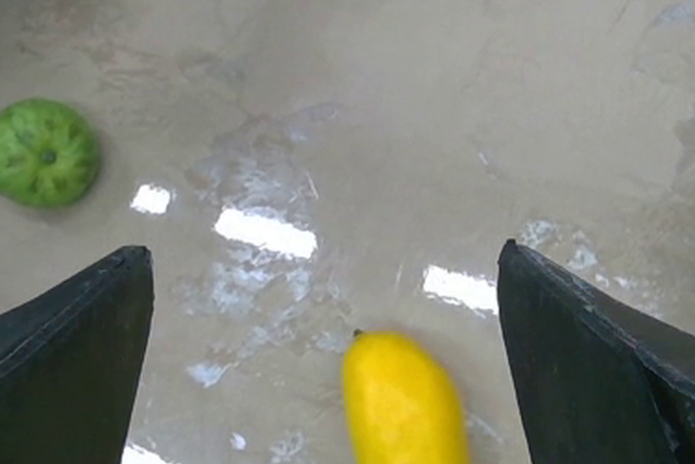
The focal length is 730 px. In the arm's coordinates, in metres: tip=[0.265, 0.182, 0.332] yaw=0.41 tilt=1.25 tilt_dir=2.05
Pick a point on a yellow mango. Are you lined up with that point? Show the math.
Yellow mango: at (407, 424)
Spot straight below the gripper: (424, 376)
Error right in the picture ≈ -0.010 m
Error up in the picture ≈ -0.024 m
Picture right, in the arm's axes = (cos(yaw), sin(yaw)) = (cos(0.41), sin(0.41)) = (0.917, 0.399)
Picture up, in the arm's axes = (-sin(yaw), cos(yaw)) = (-0.399, 0.917)
Move = error right × picture right + error up × picture up = -0.010 × (0.917, 0.399) + (-0.024) × (-0.399, 0.917) = (0.000, -0.026) m
Goal = tip + move = (0.265, 0.182) + (0.000, -0.026) = (0.265, 0.156) m
Length of the move = √(0.000² + (-0.026)²) = 0.026 m
Lined up (within 0.02 m)? 0.026 ≥ 0.02, so no
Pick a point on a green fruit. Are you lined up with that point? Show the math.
Green fruit: at (41, 150)
Spot straight below the gripper: (424, 376)
Error right in the picture ≈ -0.238 m
Error up in the picture ≈ 0.144 m
Picture right, in the arm's axes = (cos(yaw), sin(yaw)) = (cos(0.41), sin(0.41)) = (0.917, 0.399)
Picture up, in the arm's axes = (-sin(yaw), cos(yaw)) = (-0.399, 0.917)
Move = error right × picture right + error up × picture up = -0.238 × (0.917, 0.399) + 0.144 × (-0.399, 0.917) = (-0.276, 0.037) m
Goal = tip + move = (0.265, 0.182) + (-0.276, 0.037) = (-0.011, 0.219) m
Length of the move = √((-0.276)² + 0.037²) = 0.278 m
Lined up (within 0.02 m)? 0.278 ≥ 0.02, so no
